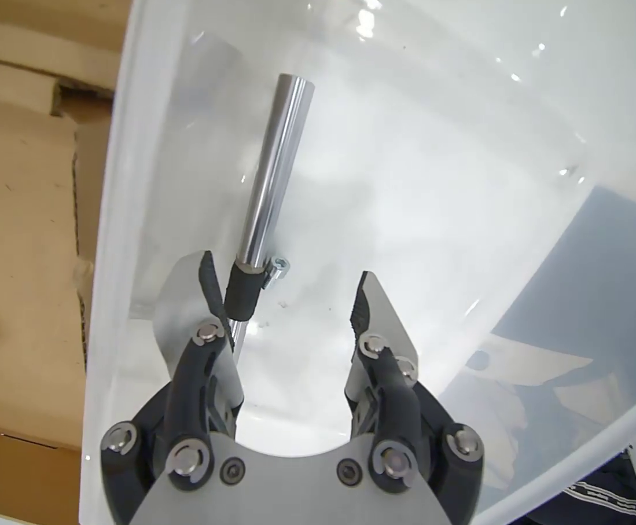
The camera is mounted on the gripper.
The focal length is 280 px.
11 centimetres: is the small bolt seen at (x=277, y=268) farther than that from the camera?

yes

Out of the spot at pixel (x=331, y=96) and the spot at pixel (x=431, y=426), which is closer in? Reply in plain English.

The spot at pixel (x=431, y=426) is closer to the camera.

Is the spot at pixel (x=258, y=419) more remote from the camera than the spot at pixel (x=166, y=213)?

yes

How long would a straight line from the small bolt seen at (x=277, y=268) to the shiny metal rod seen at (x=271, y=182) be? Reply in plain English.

I get 4.9 centimetres.

